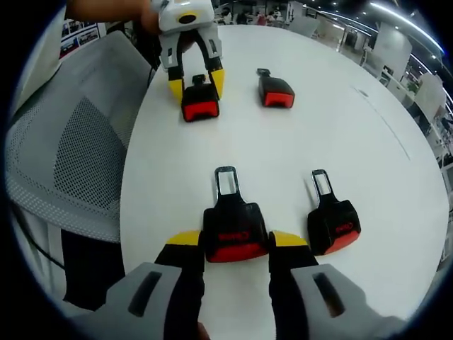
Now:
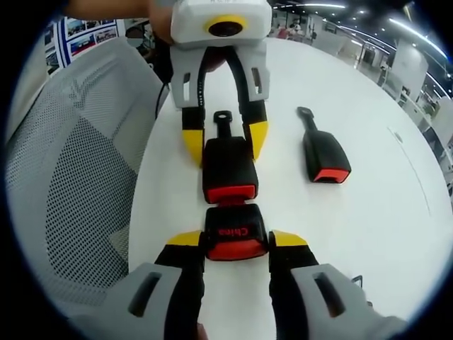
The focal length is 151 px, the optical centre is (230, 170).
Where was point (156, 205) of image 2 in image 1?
[149, 133]
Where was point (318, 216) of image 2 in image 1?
[272, 128]
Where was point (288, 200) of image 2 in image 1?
[246, 118]
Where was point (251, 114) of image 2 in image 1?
[212, 66]
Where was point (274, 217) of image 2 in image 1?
[234, 128]
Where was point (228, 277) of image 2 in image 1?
[201, 167]
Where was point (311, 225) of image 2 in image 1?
[266, 133]
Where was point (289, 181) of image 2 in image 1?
[247, 109]
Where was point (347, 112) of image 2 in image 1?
[307, 73]
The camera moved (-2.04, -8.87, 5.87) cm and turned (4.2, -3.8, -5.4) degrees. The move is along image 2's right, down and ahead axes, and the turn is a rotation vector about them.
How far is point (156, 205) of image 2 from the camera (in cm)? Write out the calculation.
Match in image 1: (149, 133)
Lens distortion: too large to triangulate
Depth by eye: about 14.9 cm
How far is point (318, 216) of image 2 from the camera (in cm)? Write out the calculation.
Match in image 1: (272, 128)
Lens distortion: too large to triangulate
Depth by eye: about 14.1 cm
